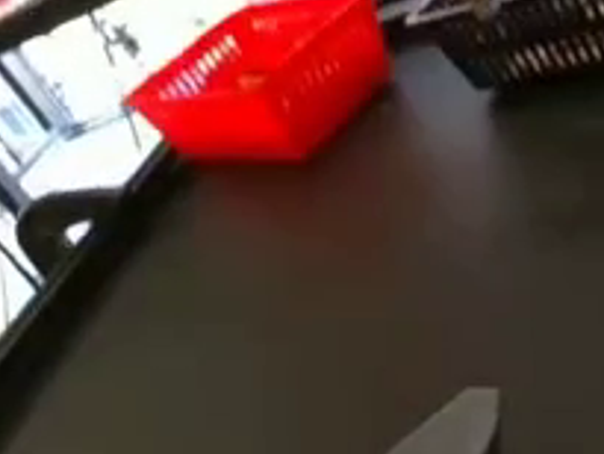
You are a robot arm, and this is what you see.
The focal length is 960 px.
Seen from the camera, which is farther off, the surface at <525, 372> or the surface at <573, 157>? the surface at <573, 157>
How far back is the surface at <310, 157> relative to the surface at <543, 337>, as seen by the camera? 24.4 cm
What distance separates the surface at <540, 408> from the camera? 29.8 cm
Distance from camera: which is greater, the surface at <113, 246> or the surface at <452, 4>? the surface at <113, 246>
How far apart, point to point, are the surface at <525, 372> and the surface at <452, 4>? 25.3 cm
